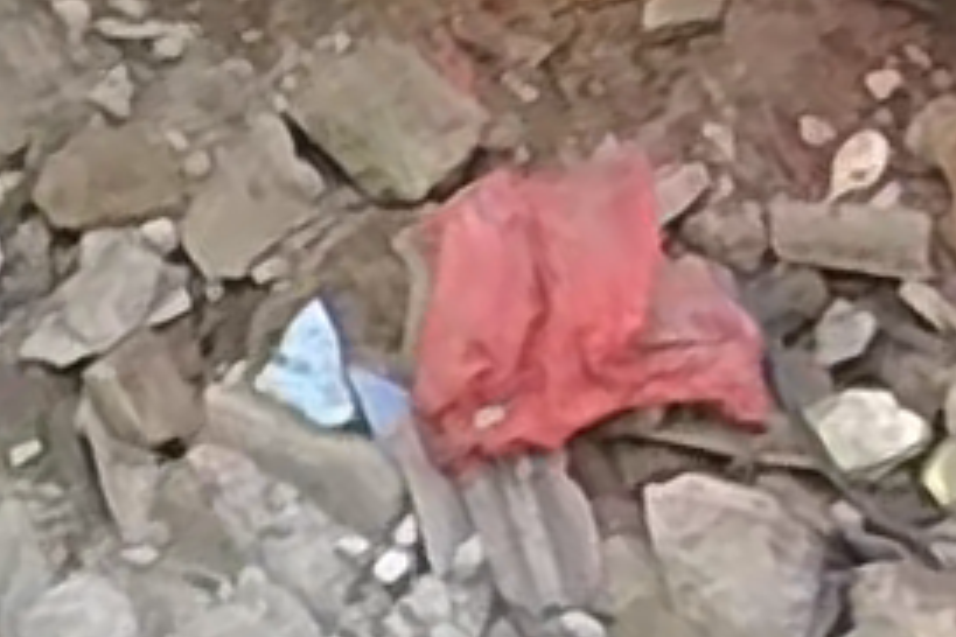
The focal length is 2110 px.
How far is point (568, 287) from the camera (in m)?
1.51
